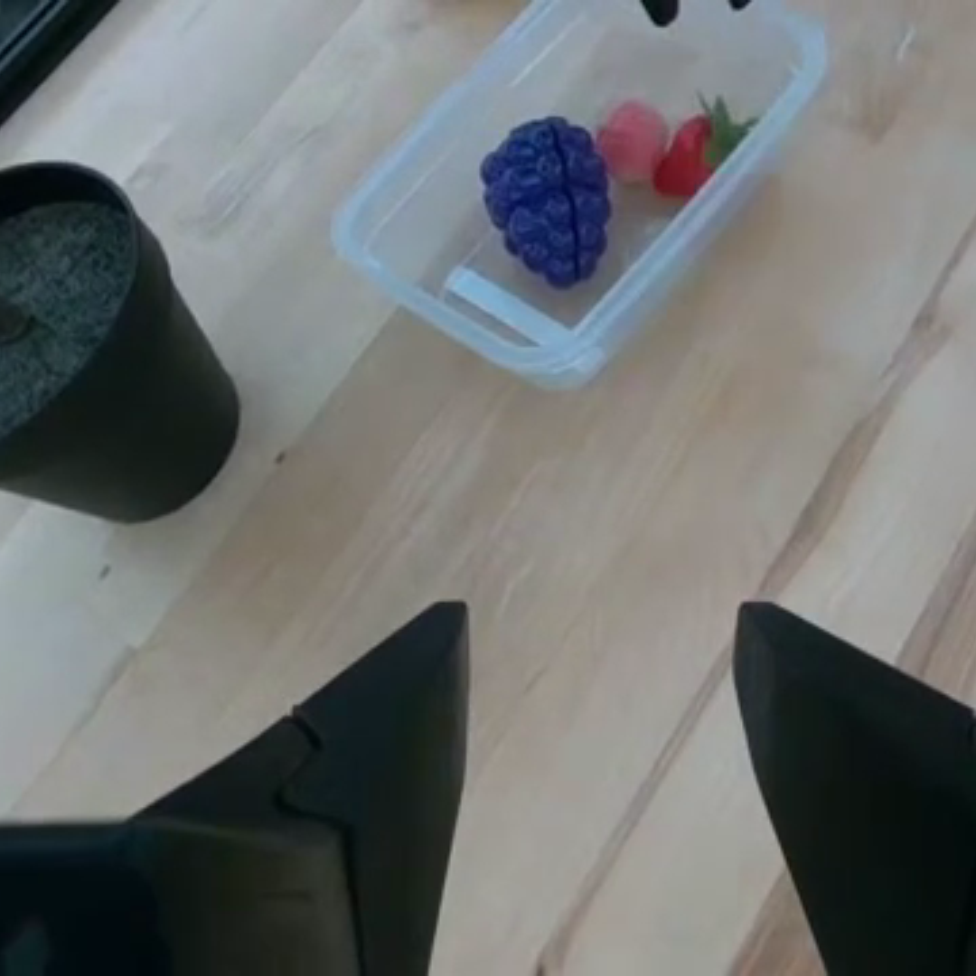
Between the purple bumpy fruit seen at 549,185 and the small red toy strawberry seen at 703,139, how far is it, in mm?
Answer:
about 64mm
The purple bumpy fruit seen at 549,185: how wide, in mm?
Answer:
about 46mm
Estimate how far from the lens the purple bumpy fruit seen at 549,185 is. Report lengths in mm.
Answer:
about 325mm
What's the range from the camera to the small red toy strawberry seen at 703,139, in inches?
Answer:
about 13.2in
